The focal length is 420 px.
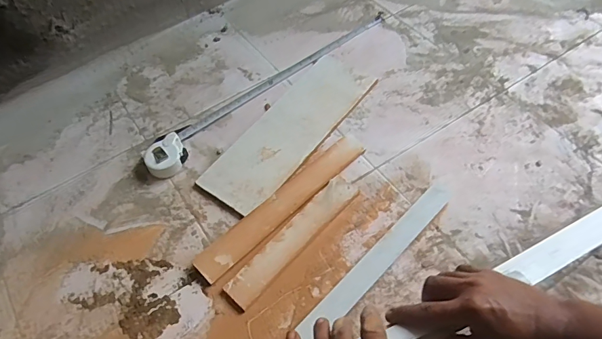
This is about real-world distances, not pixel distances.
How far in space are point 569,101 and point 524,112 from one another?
0.280 feet

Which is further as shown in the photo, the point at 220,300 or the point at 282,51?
the point at 282,51

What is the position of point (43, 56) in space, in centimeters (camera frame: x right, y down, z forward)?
(-52.7, -22.8, 85.0)

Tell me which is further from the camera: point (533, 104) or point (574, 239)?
point (533, 104)

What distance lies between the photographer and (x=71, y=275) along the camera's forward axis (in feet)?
2.069

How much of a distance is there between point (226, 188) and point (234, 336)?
0.246 m

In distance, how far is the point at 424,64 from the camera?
2.921 feet

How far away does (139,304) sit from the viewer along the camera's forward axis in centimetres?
60.2

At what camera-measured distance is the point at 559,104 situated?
0.818 metres

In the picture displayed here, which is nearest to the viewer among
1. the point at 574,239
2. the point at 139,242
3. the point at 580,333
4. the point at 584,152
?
the point at 580,333

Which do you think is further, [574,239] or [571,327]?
[574,239]

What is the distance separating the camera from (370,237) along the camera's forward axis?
2.174 feet

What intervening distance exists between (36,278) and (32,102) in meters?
0.417

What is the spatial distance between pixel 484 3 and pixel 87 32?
2.836 ft

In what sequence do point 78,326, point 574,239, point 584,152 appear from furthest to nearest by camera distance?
point 584,152, point 78,326, point 574,239

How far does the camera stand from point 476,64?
885mm

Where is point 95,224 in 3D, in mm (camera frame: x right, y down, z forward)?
(-345, 93, 683)

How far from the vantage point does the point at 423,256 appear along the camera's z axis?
2.112 ft

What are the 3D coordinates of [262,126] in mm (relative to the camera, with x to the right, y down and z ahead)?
(-74, -79, 797)

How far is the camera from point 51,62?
87.1 centimetres

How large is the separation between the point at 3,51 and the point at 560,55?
109.3 centimetres

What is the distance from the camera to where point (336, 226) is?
67.3cm

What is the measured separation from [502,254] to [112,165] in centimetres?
67.1
